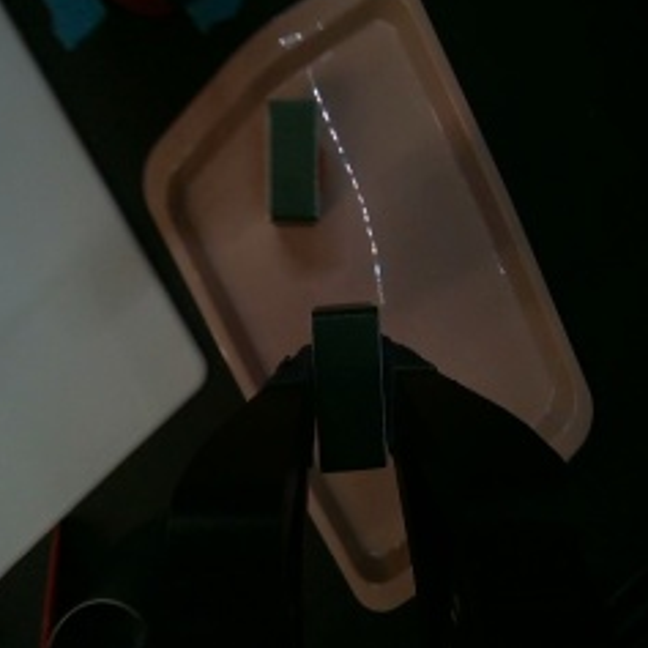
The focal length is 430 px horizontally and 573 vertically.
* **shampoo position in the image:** Not found
* **the surface at (17, 307) depth value:** 20.8 centimetres
* **pixel of the pink tray:** (466, 241)
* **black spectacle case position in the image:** Not in frame
* **depth reading for the surface at (359, 624):** 23.4 centimetres
